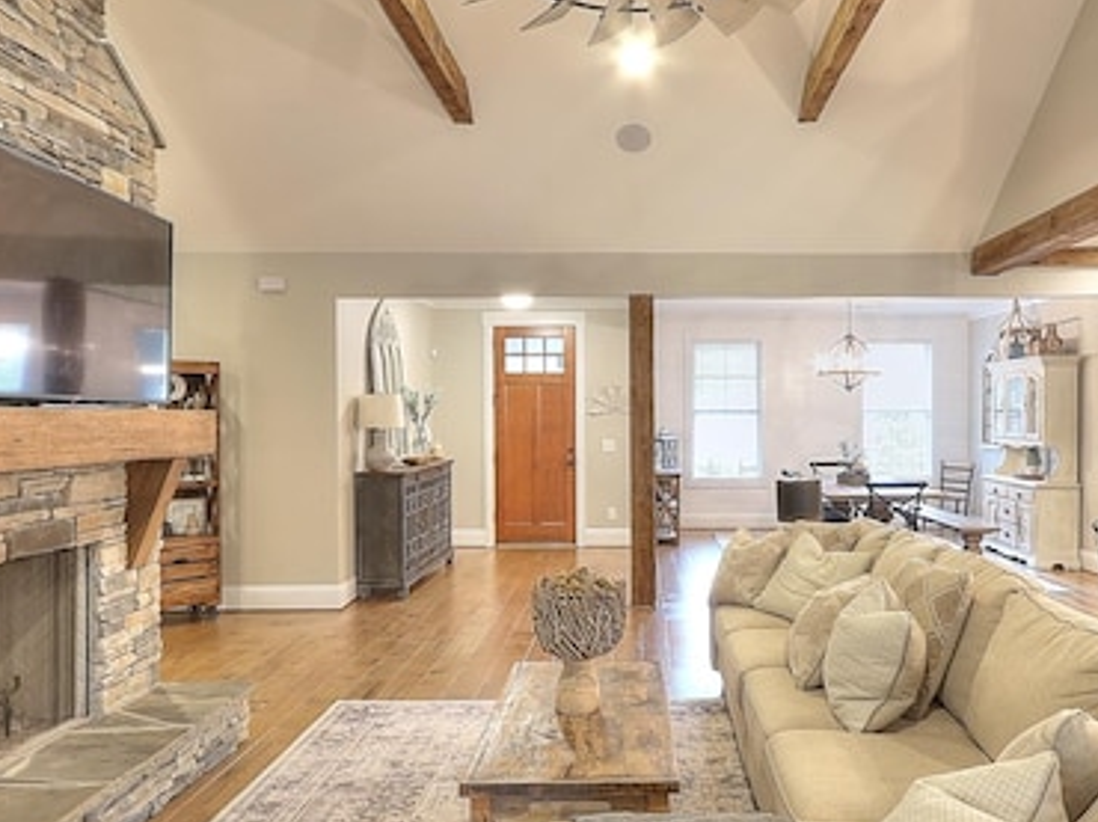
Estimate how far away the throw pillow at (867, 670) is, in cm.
294.3
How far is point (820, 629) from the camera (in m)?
3.39
